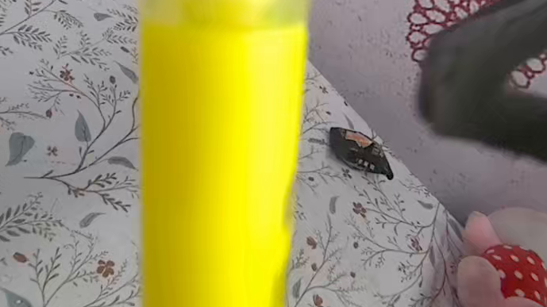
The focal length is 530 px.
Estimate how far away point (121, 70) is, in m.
0.545
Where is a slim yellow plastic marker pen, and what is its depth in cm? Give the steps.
Position in the image: (213, 52)
Edges: (141, 89), (300, 91)
Apparent size = √((300 - 141)² + (91 - 89)²) = 159 px
Real size ≈ 1.4 cm
Distance = focal length × real size / apparent size = 530 × 1.4 / 159 = 4.7 cm
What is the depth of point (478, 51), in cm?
8.7
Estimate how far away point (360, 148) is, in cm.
62.6
